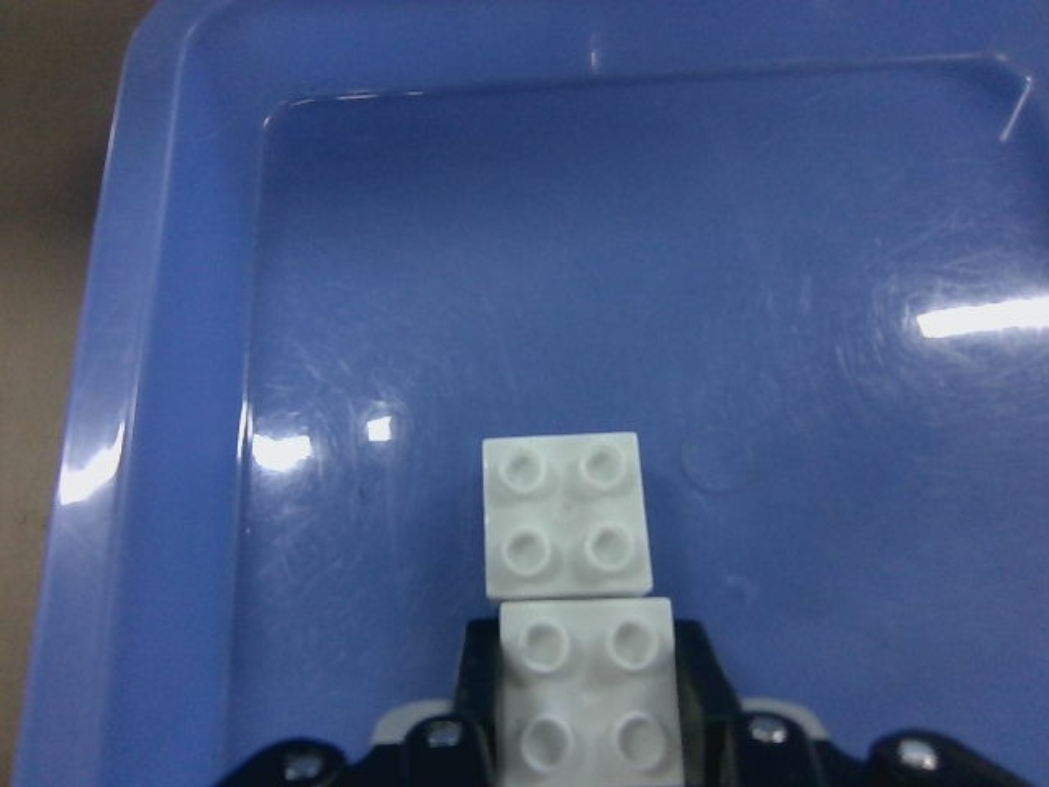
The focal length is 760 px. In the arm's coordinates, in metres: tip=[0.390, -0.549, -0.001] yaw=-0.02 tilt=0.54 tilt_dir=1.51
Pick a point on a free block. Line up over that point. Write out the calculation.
Free block: at (566, 514)
Where the gripper would land: (583, 668)
Gap right in the image: about -0.005 m
Gap up in the image: about 0.027 m
Image right, in the arm's axes = (cos(yaw), sin(yaw)) = (cos(-0.02), sin(-0.02)) = (1.000, -0.020)
Image up, in the arm's axes = (-sin(yaw), cos(yaw)) = (0.020, 1.000)
Move = gap right * image right + gap up * image up = -0.005 * (1.000, -0.020) + 0.027 * (0.020, 1.000) = (-0.004, 0.027) m
New position = tip + move = (0.390, -0.549) + (-0.004, 0.027) = (0.386, -0.522) m
Distance to move = sqrt((-0.004)^2 + 0.027^2) = 0.027 m
Lined up before the move (within 0.02 m)? 0.027 >= 0.02, so no
